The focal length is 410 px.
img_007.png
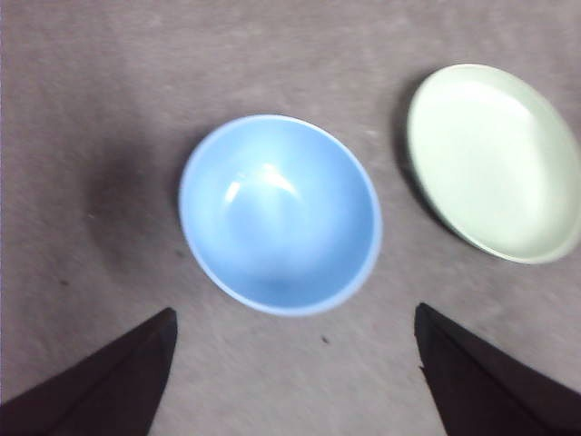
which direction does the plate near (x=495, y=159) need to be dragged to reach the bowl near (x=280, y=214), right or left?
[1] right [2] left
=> [2] left
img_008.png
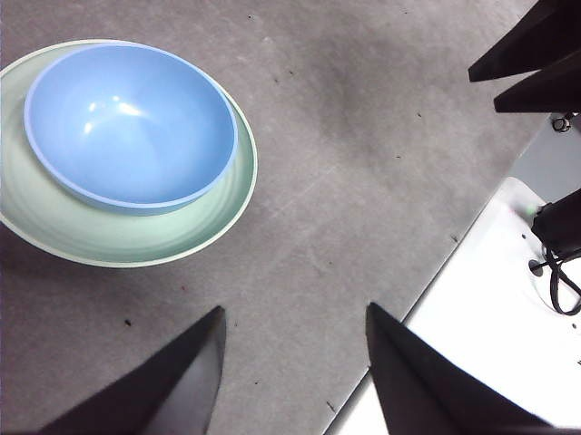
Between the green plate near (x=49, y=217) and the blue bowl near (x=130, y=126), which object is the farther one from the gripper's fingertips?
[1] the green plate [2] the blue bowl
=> [2] the blue bowl
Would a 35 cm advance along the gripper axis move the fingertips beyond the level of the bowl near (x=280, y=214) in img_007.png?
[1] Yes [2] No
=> [1] Yes
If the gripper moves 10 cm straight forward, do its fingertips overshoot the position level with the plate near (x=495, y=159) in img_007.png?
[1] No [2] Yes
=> [1] No
